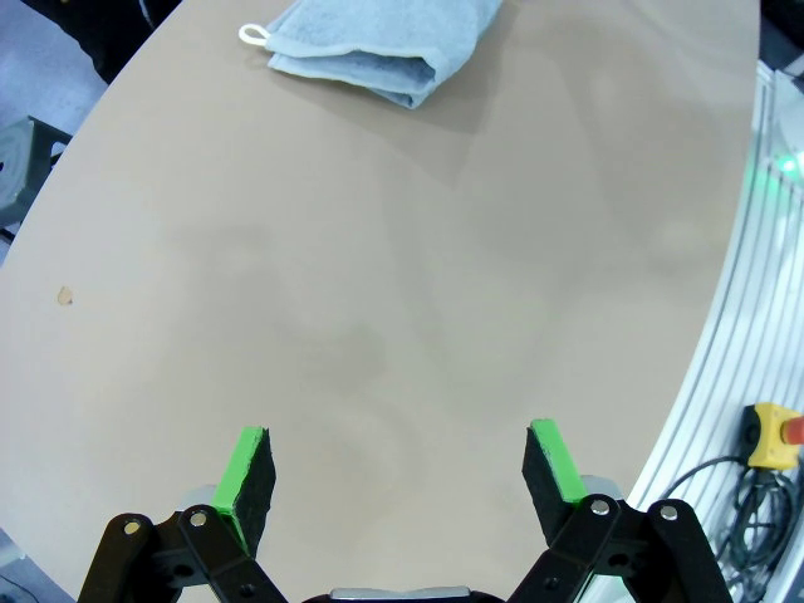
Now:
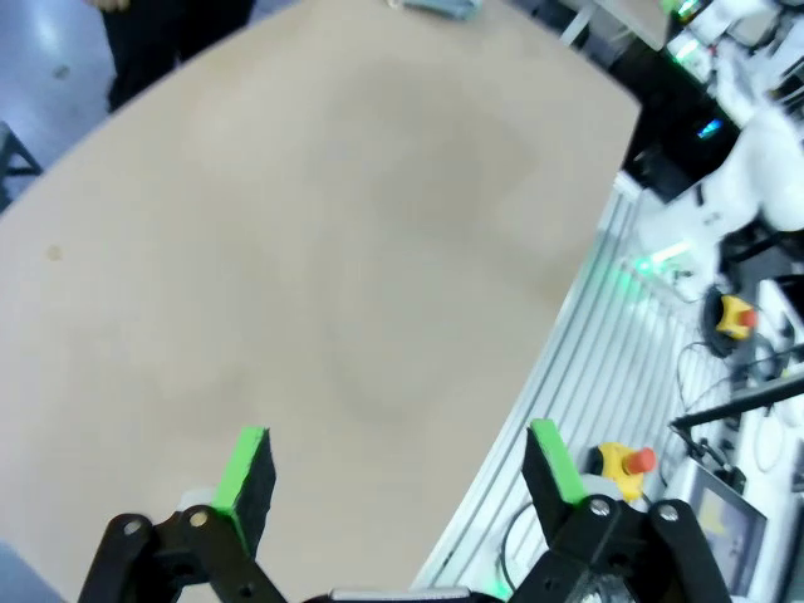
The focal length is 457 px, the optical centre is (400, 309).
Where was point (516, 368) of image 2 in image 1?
[677, 348]
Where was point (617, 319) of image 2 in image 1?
[770, 238]
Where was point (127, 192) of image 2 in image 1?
[131, 194]
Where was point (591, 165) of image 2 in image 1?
[728, 48]
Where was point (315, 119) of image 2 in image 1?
[362, 33]
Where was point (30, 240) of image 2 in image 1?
[36, 283]
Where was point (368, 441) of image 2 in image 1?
[492, 478]
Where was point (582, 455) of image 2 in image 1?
[736, 418]
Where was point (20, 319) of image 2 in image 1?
[46, 382]
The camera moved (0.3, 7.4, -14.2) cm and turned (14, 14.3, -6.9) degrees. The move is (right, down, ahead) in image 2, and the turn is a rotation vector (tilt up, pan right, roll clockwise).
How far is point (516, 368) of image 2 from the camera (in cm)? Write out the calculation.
Same point in image 1: (677, 348)
Lens distortion: too large to triangulate
Depth: about 49.9 cm
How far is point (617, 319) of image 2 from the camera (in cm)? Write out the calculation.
Same point in image 1: (770, 238)
Lens distortion: too large to triangulate
Depth: about 75.7 cm
